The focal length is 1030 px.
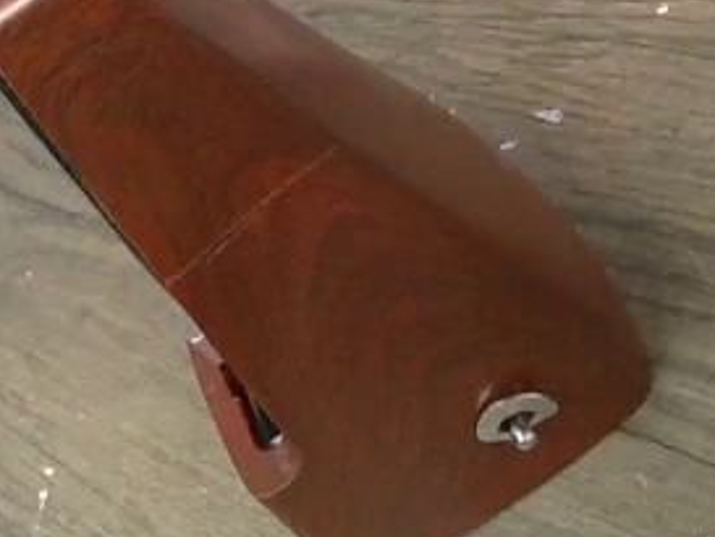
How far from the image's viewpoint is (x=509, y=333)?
0.789 feet

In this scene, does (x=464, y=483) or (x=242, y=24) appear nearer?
(x=242, y=24)

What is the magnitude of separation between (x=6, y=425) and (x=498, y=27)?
23.9cm

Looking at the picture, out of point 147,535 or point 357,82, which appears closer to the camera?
point 357,82

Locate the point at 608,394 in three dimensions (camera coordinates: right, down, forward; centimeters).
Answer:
(6.5, 3.2, 27.0)

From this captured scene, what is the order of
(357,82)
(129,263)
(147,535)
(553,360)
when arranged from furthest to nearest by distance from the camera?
1. (129,263)
2. (147,535)
3. (553,360)
4. (357,82)

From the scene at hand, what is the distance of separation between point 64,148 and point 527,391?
0.13 m

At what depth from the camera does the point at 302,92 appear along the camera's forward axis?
0.19 meters

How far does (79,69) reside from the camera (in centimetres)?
16.5

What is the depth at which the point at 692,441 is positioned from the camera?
27.8 cm

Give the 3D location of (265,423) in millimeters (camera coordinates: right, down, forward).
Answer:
(-23, 38, 260)

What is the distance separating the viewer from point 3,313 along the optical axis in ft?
1.39

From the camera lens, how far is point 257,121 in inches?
7.18

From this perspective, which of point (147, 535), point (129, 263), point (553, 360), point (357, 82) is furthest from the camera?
point (129, 263)

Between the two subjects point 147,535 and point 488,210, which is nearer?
point 488,210

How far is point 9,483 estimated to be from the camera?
1.245 ft

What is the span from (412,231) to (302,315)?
0.095ft

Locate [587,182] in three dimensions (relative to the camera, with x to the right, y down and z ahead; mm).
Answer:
(73, -28, 328)

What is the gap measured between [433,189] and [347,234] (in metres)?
0.02

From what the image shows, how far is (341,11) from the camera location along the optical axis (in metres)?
0.42

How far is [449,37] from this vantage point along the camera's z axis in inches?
15.07

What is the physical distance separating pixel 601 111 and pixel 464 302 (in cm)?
13.6
